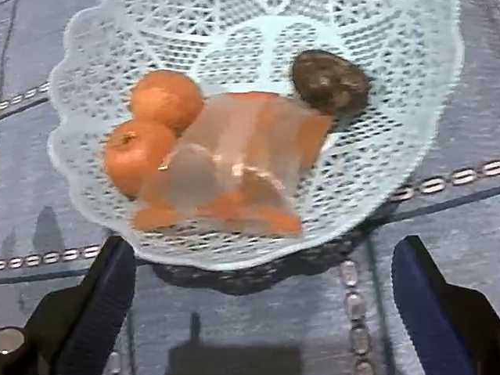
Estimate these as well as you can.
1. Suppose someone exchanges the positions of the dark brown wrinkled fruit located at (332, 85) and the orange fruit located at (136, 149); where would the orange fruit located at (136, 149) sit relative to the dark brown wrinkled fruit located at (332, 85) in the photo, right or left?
right
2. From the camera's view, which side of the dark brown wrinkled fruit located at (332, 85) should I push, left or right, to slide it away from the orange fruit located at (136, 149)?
left
